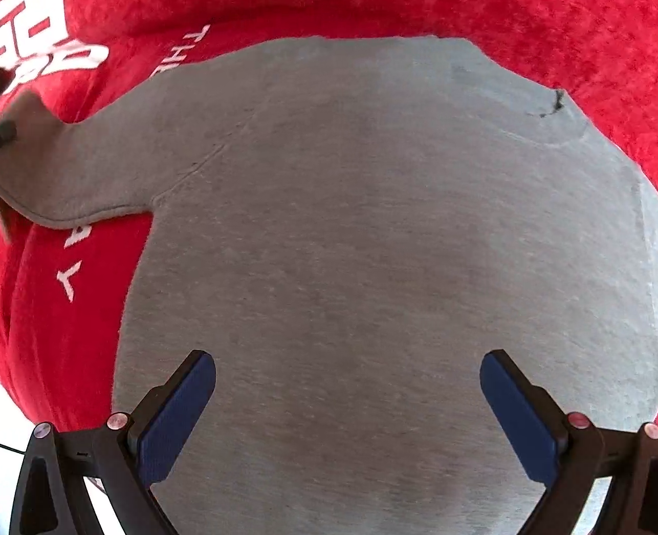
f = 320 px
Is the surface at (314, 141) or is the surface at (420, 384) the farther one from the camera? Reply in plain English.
The surface at (314, 141) is further.

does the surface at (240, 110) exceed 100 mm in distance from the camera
Yep

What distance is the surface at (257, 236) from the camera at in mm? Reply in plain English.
Looks like 161 mm.

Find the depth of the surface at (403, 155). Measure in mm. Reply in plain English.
I'd estimate 166 mm.

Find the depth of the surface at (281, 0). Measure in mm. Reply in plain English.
The surface at (281, 0) sits about 188 mm away.

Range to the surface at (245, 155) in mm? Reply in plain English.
Close to 174 mm.

